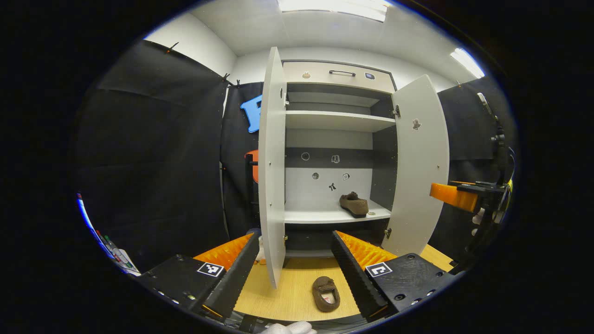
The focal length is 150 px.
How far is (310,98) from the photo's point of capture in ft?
2.277

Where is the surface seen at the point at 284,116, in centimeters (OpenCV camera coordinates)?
(-4.1, -20.9, 48.9)

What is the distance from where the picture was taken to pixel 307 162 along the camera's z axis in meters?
0.794

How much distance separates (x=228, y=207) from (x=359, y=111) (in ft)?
4.177

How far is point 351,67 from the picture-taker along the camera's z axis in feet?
1.604

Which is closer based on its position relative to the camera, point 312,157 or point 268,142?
point 268,142

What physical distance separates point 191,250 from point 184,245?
0.088 m

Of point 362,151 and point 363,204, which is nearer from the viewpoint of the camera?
point 363,204

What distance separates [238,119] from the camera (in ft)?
3.541

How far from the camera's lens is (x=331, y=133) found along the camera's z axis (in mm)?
784

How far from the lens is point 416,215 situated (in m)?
0.351

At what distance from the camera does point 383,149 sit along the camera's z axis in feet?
2.114

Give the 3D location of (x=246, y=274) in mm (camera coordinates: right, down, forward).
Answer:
(-42, 102, 89)

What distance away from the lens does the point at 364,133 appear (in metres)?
0.781

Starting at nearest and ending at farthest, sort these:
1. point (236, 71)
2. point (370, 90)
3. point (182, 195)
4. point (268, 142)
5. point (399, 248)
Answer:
point (268, 142)
point (399, 248)
point (370, 90)
point (182, 195)
point (236, 71)

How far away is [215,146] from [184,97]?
49.1cm

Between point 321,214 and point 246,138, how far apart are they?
868 millimetres

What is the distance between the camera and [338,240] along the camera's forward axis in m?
0.126

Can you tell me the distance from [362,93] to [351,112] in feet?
0.685

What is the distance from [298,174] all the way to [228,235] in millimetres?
960

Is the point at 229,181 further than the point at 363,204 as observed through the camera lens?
Yes

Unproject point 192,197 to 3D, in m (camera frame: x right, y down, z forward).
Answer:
(-0.657, 0.210, 0.757)

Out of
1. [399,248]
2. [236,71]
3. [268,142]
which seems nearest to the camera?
[268,142]
